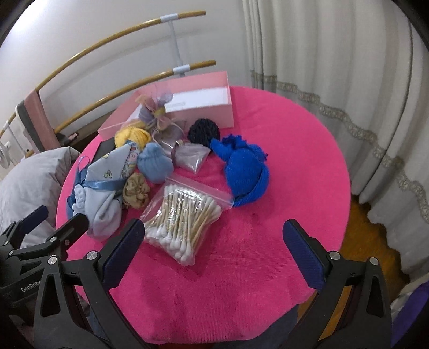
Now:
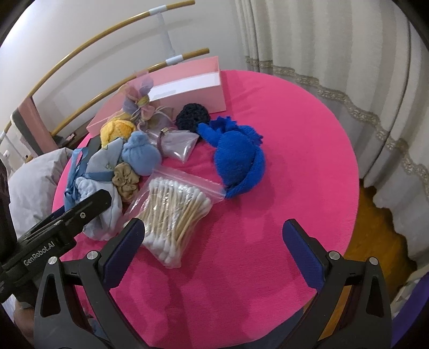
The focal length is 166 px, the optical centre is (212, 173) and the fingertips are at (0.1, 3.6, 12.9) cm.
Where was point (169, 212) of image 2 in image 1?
[185, 216]
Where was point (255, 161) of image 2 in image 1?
[261, 176]
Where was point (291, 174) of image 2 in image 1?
[291, 189]
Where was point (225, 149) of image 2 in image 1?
[235, 165]
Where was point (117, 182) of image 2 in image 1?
[133, 190]
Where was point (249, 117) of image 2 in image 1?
[255, 134]
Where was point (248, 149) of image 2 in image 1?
[256, 166]
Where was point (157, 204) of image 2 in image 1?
[174, 209]
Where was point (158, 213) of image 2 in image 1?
[175, 217]
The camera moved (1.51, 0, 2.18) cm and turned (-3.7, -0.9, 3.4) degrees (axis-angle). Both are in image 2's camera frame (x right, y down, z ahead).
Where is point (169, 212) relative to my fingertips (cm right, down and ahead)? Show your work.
Match in image 1: (185, 216)
Lens distortion: too large to triangulate
Depth: about 13.7 cm
Right of the camera: about -3.7 cm
Down from the camera: about 3.3 cm
Offset = (right, down, depth) - fingertips = (-3.7, 3.3, 13.7) - (0.1, 3.6, 12.9) = (-3.8, -0.3, 0.8) cm
Is that point where the fingertips would close? maybe
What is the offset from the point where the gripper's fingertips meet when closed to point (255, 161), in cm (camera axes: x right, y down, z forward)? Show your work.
Match in image 1: (261, 176)
Lens distortion: small
Corrected for the turn = (261, 176) rotated by (3.7, 0.9, -3.4) degrees = (264, 162)
Disparity in x = 264 - 255 = 9 px, too small to triangulate
Depth: about 14.0 cm
Right of the camera = (x - centre x) * depth / focal length = (255 - 212) * 14.0 / 166 = 3.6 cm
Down from the camera = (y - centre y) * depth / focal length = (161 - 173) * 14.0 / 166 = -1.0 cm
Offset = (right, down, depth) - fingertips = (3.6, -1.0, 14.0) - (0.1, 3.6, 12.9) = (3.5, -4.6, 1.1) cm
Is that point where the fingertips would close? no
